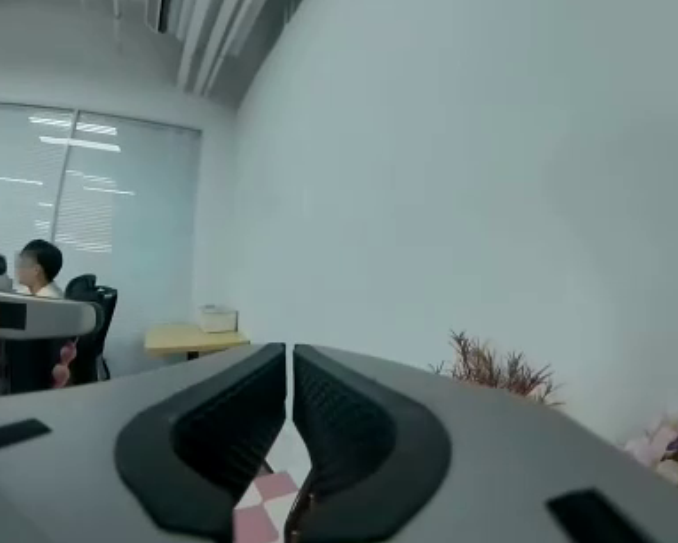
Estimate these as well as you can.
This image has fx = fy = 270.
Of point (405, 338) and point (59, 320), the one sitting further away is point (405, 338).
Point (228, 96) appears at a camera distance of 1.92m.
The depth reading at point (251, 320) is 1.47m.
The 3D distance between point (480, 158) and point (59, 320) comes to 0.62m.
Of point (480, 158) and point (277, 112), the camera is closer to point (480, 158).
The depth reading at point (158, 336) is 1.44m.
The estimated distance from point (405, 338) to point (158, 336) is 1.50m.
